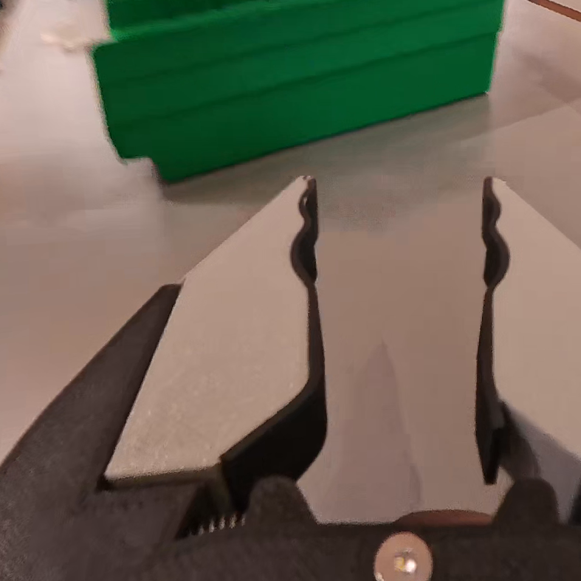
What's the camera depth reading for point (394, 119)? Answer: 36.5 cm
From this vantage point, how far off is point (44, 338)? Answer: 28.9 cm
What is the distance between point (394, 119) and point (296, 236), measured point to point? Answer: 29.7 cm
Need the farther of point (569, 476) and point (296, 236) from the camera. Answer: point (296, 236)
